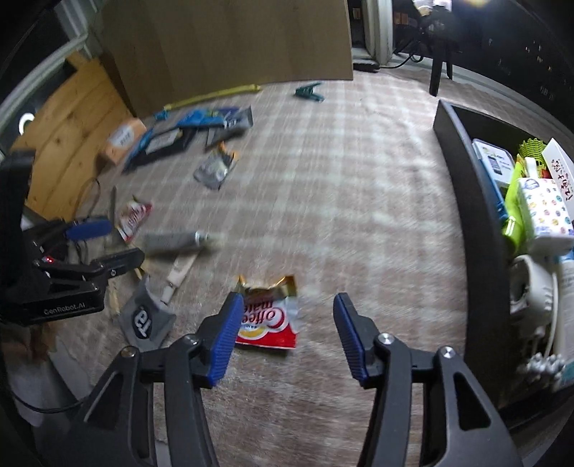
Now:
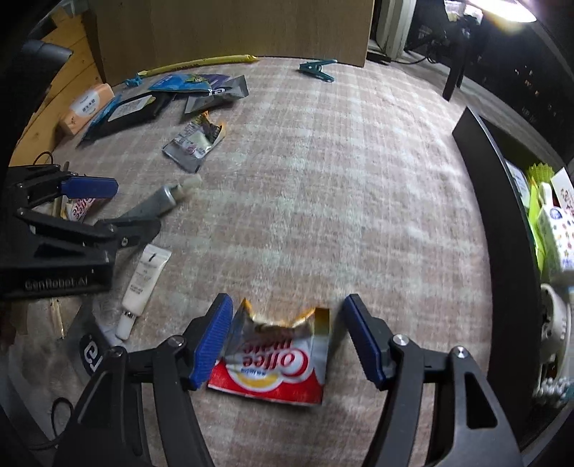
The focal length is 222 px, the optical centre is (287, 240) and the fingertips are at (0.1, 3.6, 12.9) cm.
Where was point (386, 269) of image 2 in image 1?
[353, 247]
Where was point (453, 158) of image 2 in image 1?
[428, 151]
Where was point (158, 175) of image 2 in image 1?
[191, 194]
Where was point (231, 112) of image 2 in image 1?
[242, 140]
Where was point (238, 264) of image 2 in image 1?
[246, 249]
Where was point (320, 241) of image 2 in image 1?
[303, 229]
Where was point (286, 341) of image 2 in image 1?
[269, 302]
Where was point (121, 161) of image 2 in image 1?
[162, 185]
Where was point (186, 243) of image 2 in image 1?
[213, 237]
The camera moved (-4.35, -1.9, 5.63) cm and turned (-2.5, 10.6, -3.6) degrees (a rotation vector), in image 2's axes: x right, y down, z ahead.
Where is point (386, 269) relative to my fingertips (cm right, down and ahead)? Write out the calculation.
Match in image 1: (353, 247)
Lens distortion: too large to triangulate
Estimated depth ≈ 13.2 cm
Right of the camera ≈ 6.4 cm
Down from the camera ≈ 1.9 cm
From the fingertips = (right, down, depth) - fingertips = (6.4, 1.9, 13.2) - (0.1, 3.6, 12.9) = (6.3, -1.7, 0.3) cm
Between the fingers? no
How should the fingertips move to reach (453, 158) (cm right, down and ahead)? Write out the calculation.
Match in image 1: (428, 151)
Lens distortion: too large to triangulate
Estimated depth ≈ 17.6 cm
Right of the camera ≈ 17.8 cm
Down from the camera ≈ -8.7 cm
From the fingertips = (right, down, depth) - fingertips = (17.8, -8.7, 17.6) - (0.1, 3.6, 12.9) = (17.7, -12.3, 4.7) cm
Between the fingers? no
